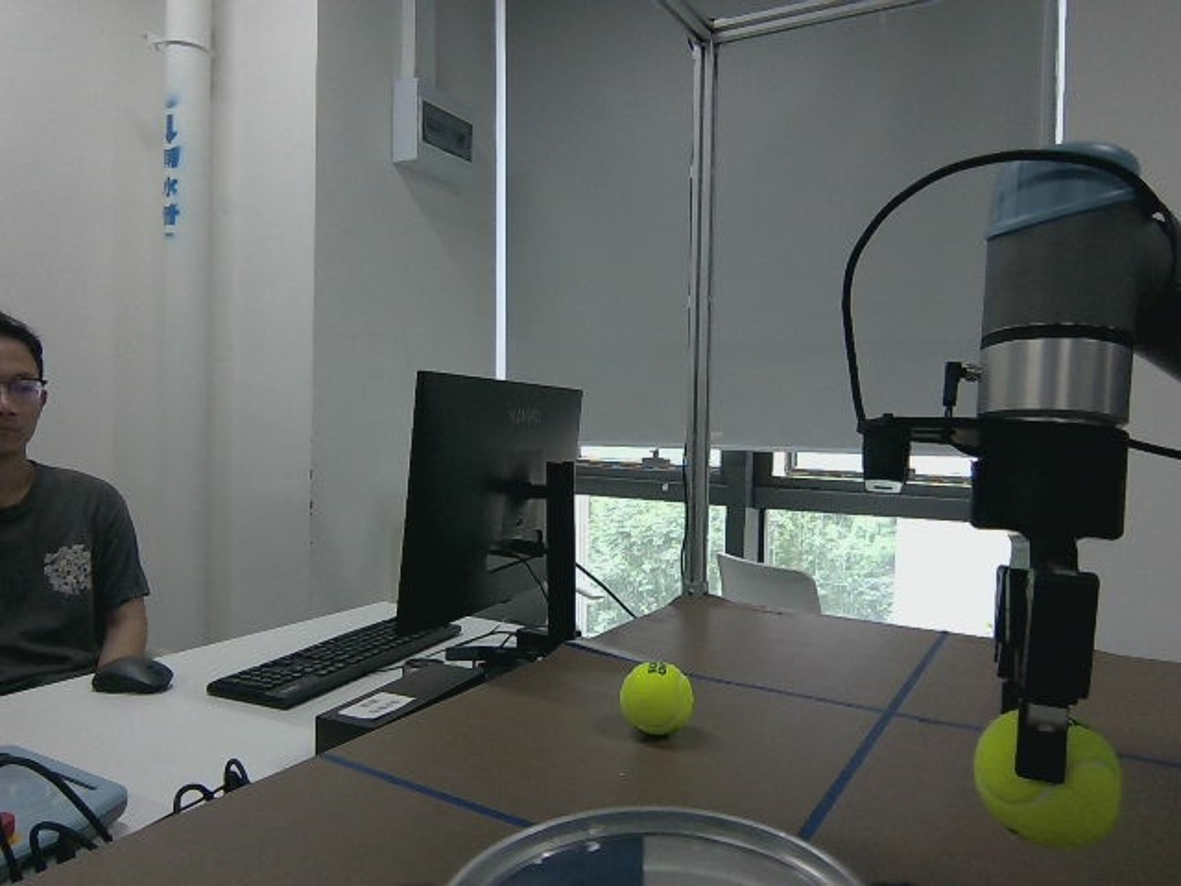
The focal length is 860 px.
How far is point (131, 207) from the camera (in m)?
2.46
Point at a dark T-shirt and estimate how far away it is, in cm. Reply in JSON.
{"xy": [71, 567], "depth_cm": 158.2}
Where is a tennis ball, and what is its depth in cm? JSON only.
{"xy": [654, 693], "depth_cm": 78.5}
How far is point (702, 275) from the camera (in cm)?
137.5
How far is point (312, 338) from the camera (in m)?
2.28
